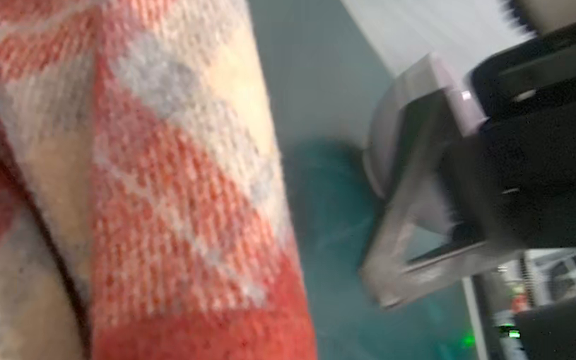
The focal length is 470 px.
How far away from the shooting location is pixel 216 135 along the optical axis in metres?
0.07

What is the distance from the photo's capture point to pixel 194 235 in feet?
0.23

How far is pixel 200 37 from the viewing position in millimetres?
80

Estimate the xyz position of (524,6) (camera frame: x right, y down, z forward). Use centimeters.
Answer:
(7.7, -5.4, 18.2)

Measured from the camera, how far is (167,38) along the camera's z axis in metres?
0.08

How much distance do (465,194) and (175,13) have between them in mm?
151

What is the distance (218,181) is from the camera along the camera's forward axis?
73 millimetres

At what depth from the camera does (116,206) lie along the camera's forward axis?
70 mm

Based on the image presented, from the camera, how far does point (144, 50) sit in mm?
75

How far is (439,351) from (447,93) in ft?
0.52

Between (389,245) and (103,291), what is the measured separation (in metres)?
0.14

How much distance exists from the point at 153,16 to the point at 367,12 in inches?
21.15

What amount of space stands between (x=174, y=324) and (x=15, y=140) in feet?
0.13

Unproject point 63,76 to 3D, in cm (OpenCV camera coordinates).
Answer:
(-4.0, -1.7, 7.9)

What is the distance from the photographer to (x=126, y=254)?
0.07 meters

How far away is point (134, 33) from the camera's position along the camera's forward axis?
0.246 feet

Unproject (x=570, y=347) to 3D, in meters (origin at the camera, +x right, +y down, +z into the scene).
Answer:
(0.198, 0.115, 0.381)
